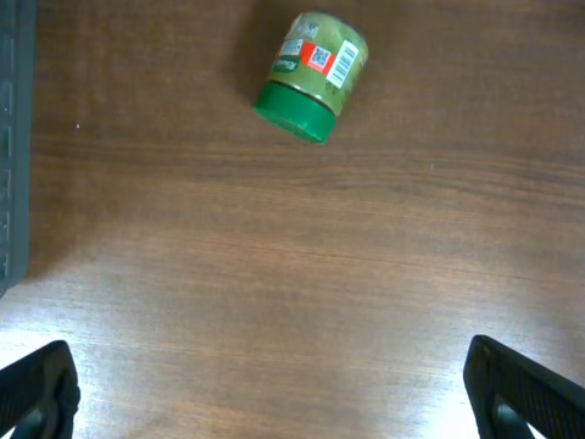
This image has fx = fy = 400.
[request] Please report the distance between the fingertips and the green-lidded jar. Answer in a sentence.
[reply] Distance is 24.6 centimeters.
